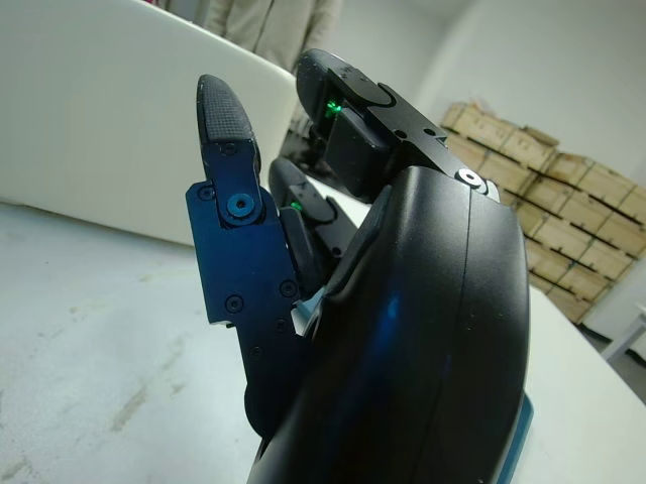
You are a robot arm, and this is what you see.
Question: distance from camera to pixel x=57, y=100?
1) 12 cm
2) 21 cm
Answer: 2

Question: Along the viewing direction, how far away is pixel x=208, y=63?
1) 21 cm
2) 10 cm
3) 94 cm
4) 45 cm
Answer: 1

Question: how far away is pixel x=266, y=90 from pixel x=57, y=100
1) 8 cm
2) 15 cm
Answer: 2

